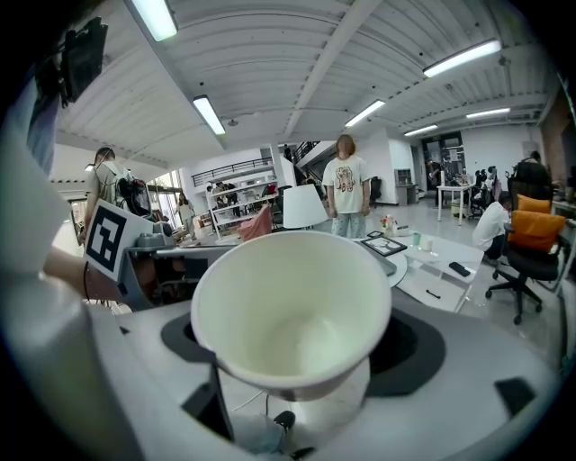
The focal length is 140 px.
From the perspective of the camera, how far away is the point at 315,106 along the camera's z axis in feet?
7.974

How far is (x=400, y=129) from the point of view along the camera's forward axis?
343.5 cm

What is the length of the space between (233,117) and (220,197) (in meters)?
2.211

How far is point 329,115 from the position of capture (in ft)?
9.481

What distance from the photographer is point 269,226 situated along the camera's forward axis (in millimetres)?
2626

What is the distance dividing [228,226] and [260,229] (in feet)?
6.716

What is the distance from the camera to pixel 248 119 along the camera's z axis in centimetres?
252.5

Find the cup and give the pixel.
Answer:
(293, 311)

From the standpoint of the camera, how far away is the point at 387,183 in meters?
4.167

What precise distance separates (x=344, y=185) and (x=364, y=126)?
4042mm

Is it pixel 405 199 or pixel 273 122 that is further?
pixel 405 199

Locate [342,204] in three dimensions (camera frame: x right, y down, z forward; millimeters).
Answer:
(553, -270, 1446)

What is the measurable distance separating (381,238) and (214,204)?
398.1cm

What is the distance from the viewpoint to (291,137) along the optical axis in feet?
12.473

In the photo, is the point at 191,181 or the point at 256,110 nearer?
the point at 256,110

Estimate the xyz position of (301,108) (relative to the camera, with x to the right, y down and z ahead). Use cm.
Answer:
(17.6, -253.5, 229.5)

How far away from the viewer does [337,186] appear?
1.407 metres

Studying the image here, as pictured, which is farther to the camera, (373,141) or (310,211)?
(373,141)
